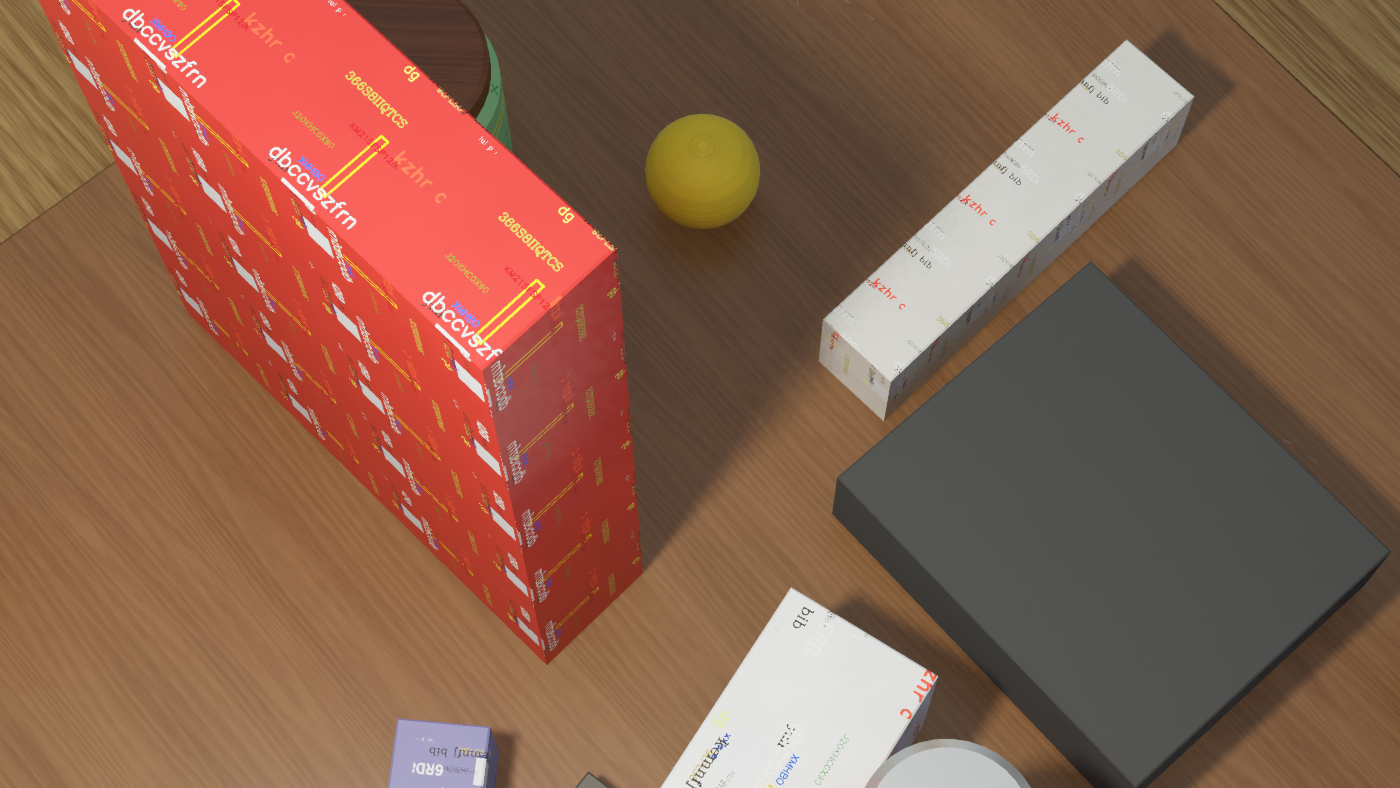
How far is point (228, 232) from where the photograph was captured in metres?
0.894

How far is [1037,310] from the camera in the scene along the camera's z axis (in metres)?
1.049

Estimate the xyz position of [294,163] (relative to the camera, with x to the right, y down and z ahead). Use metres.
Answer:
(-0.120, -0.068, 0.770)

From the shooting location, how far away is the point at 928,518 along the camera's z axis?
40.05 inches

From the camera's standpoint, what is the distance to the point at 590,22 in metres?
1.151

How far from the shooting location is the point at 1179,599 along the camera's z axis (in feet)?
3.297

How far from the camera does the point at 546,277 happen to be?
0.757 m

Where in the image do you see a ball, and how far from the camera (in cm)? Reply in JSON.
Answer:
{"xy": [702, 171], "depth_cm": 107.3}

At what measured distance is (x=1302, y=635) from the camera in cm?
100.8

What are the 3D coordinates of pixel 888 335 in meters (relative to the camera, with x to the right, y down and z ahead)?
(0.076, -0.024, 1.046)

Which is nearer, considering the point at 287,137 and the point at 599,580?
the point at 287,137

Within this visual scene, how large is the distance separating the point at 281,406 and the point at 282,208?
0.299m

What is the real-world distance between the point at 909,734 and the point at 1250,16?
119.8 cm

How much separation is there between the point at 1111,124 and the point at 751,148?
0.493 ft

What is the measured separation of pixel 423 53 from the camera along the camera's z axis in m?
1.032

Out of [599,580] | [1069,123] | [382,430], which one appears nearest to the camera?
[382,430]

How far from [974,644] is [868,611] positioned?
1.94 inches

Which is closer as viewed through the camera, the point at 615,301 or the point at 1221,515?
the point at 615,301
